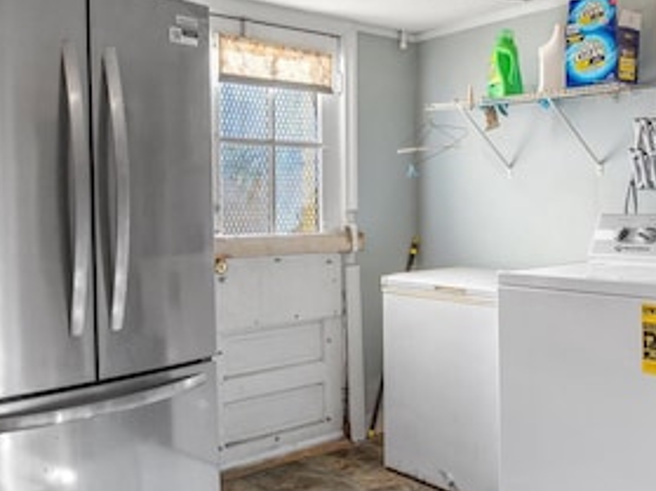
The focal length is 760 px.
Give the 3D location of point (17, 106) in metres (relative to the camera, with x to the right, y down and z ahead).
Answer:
(-0.83, -0.38, 2.01)

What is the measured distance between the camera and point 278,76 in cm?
367

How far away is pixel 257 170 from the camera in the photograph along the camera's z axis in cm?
371

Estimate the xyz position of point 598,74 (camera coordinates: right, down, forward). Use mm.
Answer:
(1080, -691, 3003)

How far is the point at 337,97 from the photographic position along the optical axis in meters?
3.96

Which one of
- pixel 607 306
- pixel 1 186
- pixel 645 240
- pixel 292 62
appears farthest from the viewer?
pixel 292 62

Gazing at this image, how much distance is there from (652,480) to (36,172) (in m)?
2.03

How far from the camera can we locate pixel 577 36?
309 centimetres

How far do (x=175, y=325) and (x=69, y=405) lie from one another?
415 mm

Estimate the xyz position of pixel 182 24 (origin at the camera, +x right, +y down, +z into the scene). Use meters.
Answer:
(-0.47, -0.71, 2.39)

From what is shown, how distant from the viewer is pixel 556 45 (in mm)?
3179

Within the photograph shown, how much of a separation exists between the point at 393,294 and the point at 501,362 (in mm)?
902

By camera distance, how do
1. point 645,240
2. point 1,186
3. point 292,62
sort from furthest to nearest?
point 292,62 > point 645,240 > point 1,186

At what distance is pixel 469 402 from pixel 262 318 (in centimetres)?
106

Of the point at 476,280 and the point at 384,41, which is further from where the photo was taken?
the point at 384,41

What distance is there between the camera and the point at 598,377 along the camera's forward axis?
8.06ft

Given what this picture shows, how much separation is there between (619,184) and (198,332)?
1.95m

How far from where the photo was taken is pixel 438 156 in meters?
4.15

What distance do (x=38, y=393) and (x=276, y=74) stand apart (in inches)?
82.2

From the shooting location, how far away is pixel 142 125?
90.7 inches

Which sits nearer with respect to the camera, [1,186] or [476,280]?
[1,186]

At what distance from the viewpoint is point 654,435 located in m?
2.33
